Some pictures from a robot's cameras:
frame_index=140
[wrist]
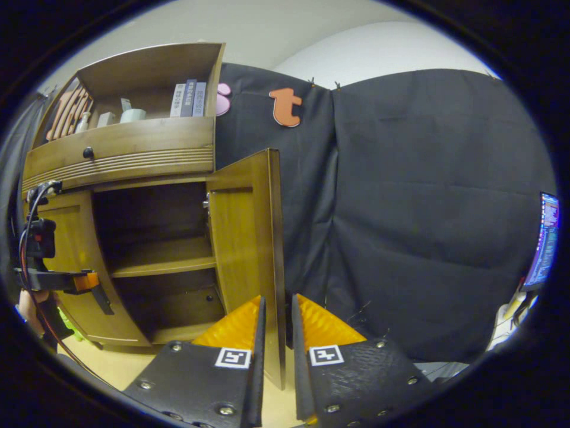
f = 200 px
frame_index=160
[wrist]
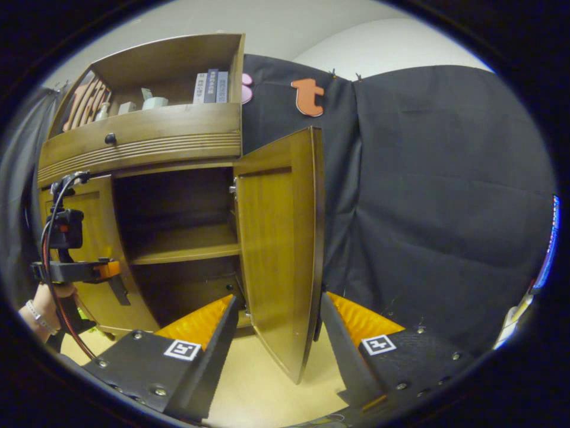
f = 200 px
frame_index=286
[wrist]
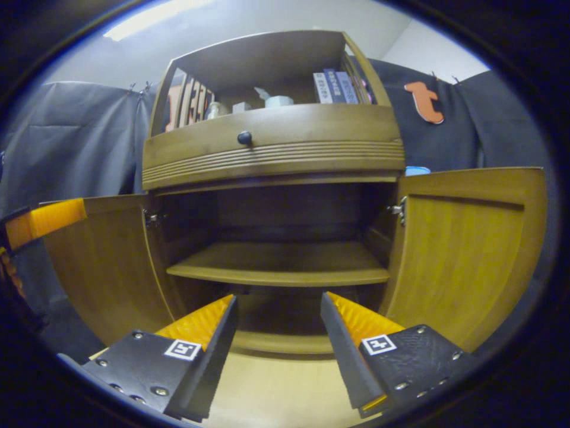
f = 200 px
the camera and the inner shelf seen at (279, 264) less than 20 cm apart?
no
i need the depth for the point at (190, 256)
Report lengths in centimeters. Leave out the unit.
47.1
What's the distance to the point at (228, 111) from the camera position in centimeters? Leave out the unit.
69.1
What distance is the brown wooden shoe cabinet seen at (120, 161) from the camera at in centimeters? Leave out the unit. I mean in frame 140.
22.8
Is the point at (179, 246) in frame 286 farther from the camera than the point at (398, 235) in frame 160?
no
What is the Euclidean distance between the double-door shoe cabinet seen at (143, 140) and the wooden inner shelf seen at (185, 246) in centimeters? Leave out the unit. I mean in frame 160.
27.4
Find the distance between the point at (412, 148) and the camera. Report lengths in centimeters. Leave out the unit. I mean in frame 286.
54.6
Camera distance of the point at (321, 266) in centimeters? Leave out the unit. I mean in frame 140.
68.2
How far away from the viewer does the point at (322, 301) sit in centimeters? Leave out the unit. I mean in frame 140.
66.2
